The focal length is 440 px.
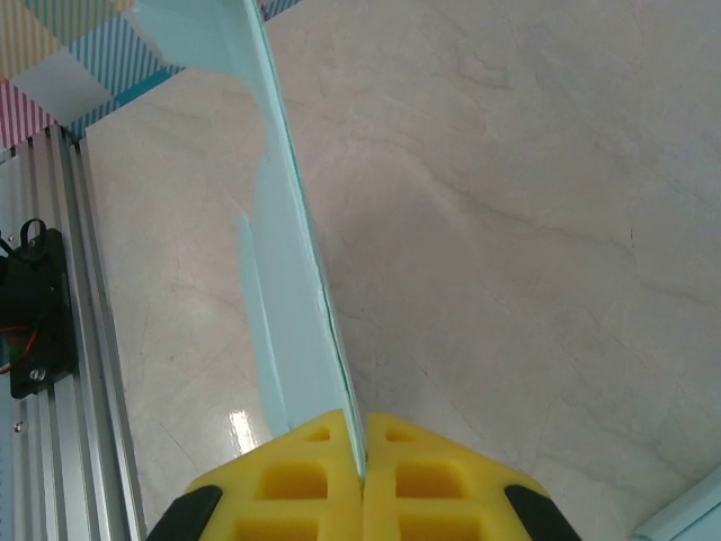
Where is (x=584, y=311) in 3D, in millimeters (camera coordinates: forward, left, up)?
(328, -170, -29)

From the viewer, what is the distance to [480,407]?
31.9 centimetres

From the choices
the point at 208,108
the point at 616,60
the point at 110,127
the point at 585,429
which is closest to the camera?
the point at 585,429

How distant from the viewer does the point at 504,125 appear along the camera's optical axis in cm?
42.1

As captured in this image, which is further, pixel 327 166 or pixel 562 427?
pixel 327 166

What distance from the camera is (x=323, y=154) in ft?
1.54

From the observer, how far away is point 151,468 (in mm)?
369

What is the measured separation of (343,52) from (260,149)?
161mm

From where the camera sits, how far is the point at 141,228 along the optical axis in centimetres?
49.9

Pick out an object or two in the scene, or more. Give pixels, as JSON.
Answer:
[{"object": "sheet", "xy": [295, 293]}]

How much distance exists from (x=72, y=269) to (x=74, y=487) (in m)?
0.23

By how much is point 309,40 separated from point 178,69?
0.21 metres

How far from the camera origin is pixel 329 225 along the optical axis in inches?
16.80

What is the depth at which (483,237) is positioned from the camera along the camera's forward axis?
37.7 cm

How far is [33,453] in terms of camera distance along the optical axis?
16.01 inches

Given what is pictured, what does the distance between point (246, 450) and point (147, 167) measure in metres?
0.37

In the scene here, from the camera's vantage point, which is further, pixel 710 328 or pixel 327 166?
pixel 327 166

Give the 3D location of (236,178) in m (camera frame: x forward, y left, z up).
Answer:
(0.490, 0.132, 0.104)
